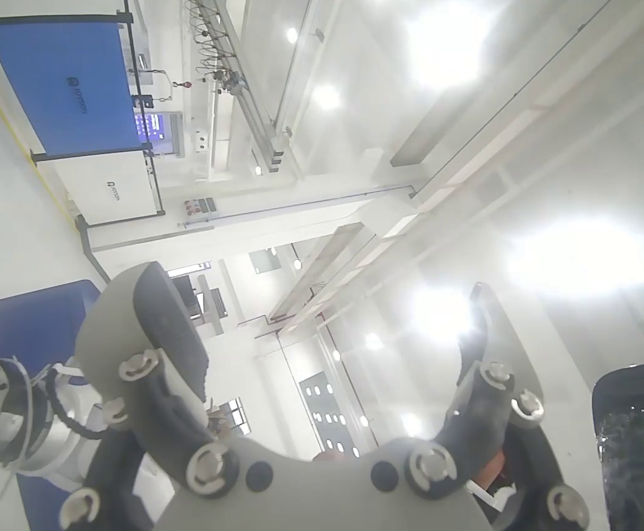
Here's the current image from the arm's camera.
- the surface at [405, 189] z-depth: 701cm.
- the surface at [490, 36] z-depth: 460cm.
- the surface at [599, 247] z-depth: 477cm.
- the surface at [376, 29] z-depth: 461cm.
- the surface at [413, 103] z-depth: 573cm.
